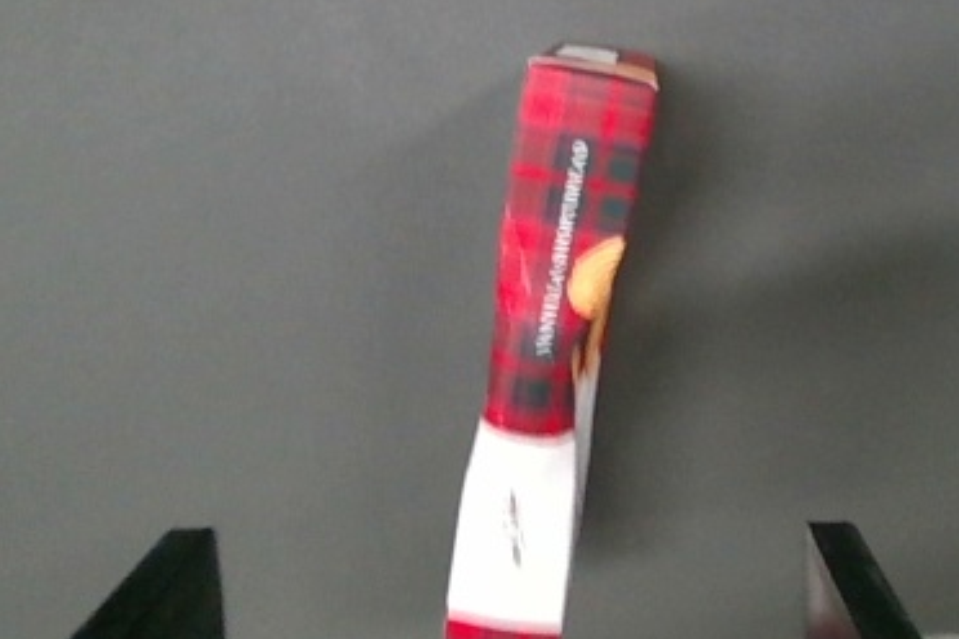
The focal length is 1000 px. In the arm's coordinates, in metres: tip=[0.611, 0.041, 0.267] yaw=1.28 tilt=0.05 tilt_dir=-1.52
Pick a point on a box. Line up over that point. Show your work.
Box: at (568, 328)
Spot straight below the gripper: (562, 287)
Gap right in the picture ≈ 0.002 m
Gap up in the picture ≈ -0.013 m
Picture right, in the arm's axes = (cos(yaw), sin(yaw)) = (cos(1.28), sin(1.28)) = (0.287, 0.958)
Picture up, in the arm's axes = (-sin(yaw), cos(yaw)) = (-0.958, 0.287)
Move = gap right * picture right + gap up * picture up = 0.002 * (0.287, 0.958) + (-0.013) * (-0.958, 0.287) = (0.013, -0.002) m
Target = tip + move = (0.611, 0.041) + (0.013, -0.002) = (0.624, 0.039) m
Distance to move = sqrt(0.013^2 + (-0.002)^2) = 0.013 m
Lined up to begin with (within 0.02 m)? 0.013 < 0.02, so yes
